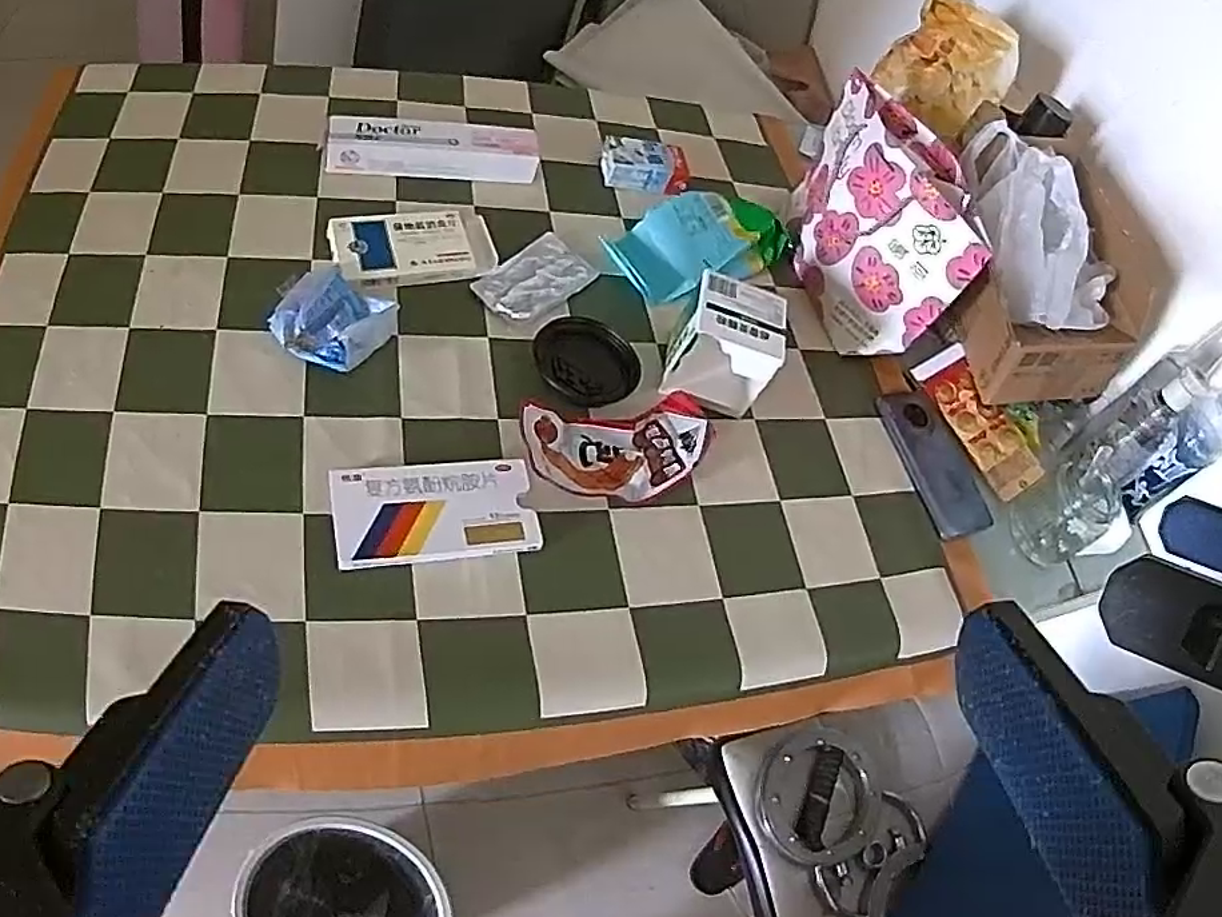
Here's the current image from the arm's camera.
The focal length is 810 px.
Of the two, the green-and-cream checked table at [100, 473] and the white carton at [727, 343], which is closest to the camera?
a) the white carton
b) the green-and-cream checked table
b
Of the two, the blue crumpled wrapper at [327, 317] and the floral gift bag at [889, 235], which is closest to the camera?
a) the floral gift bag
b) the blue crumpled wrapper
b
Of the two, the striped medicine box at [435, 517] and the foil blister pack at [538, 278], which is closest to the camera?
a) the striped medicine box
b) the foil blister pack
a
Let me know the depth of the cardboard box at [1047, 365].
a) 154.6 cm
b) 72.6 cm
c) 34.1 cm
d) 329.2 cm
b
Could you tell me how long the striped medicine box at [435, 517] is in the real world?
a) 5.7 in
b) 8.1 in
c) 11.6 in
a
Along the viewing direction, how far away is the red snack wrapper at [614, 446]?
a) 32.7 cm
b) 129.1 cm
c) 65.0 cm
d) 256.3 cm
c
